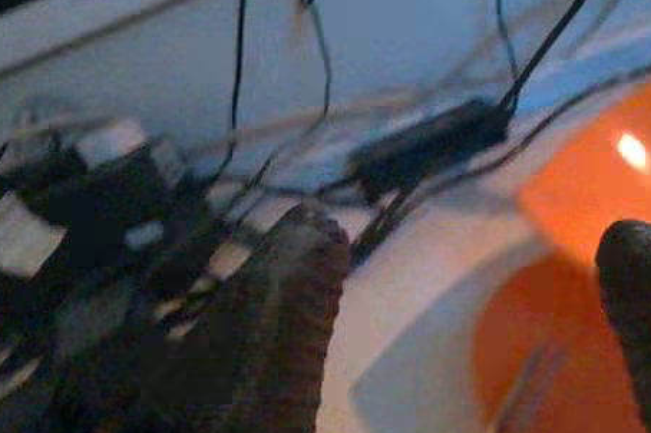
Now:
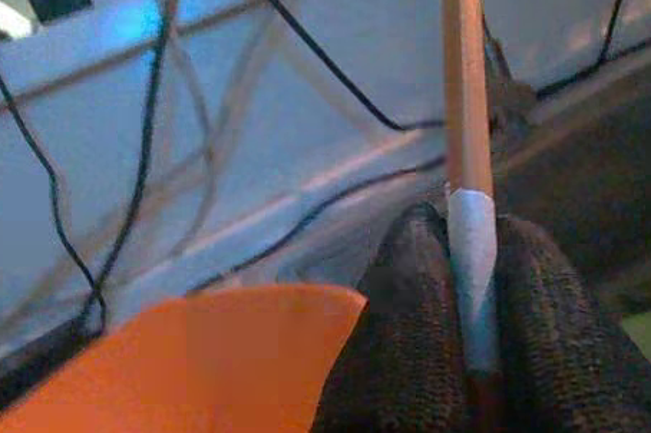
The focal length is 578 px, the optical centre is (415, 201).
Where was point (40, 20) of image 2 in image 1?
out of view
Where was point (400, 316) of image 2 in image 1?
on the gripper
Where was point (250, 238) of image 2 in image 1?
[647, 48]
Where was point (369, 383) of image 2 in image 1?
on the gripper
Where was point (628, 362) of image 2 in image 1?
on the gripper
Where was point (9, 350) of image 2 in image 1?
[428, 114]
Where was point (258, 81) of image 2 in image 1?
out of view
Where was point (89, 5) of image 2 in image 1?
out of view
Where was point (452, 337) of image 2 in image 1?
on the gripper
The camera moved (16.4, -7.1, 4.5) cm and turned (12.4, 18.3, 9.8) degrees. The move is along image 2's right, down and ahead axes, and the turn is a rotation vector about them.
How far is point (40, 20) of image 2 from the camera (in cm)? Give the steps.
Same point in image 1: out of view, so can't triangulate
Depth ≈ 47.5 cm
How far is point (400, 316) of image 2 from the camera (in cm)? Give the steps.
Same point in image 1: it moves with the camera, so can't triangulate
Depth ≈ 6.8 cm
